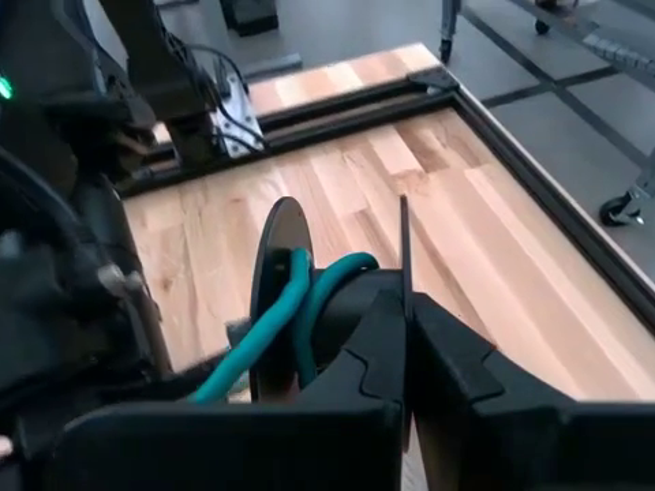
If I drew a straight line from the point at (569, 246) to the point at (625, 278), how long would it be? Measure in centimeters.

approximately 6.5 centimeters

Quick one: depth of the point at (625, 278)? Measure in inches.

approximately 16.6 inches

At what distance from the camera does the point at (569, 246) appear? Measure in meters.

approximately 0.467 meters

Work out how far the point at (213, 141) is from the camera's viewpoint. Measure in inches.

approximately 22.7 inches

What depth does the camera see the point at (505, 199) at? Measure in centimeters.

approximately 51.9 centimeters

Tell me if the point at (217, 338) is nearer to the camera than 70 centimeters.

yes

